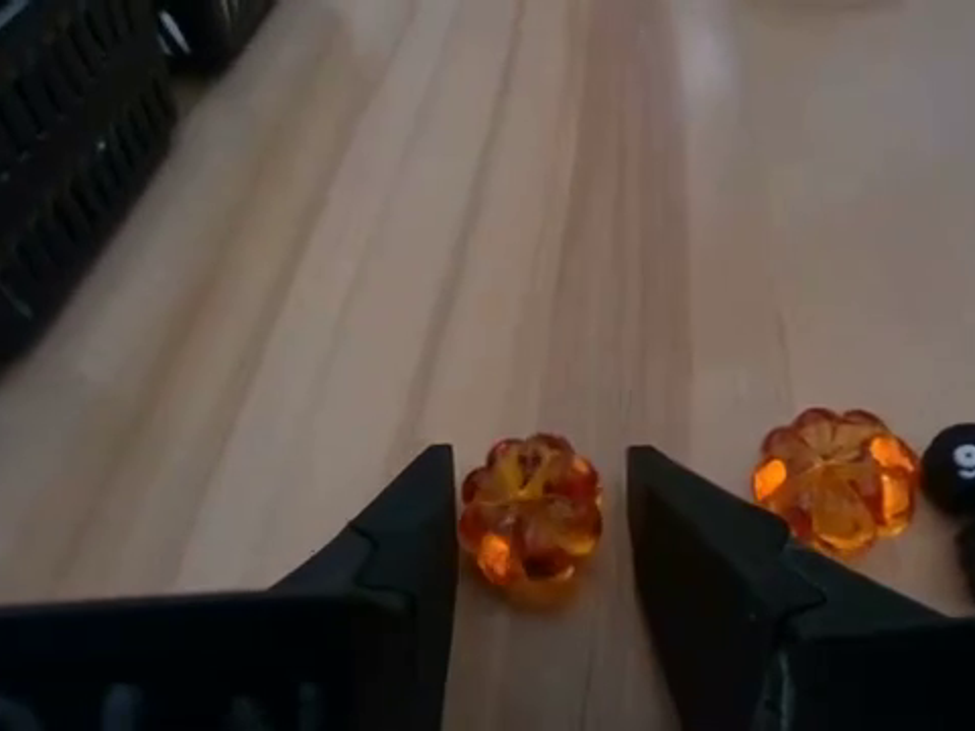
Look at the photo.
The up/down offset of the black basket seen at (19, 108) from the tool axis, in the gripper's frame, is 6.0 centimeters up.
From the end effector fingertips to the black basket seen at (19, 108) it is 12.7 centimeters.
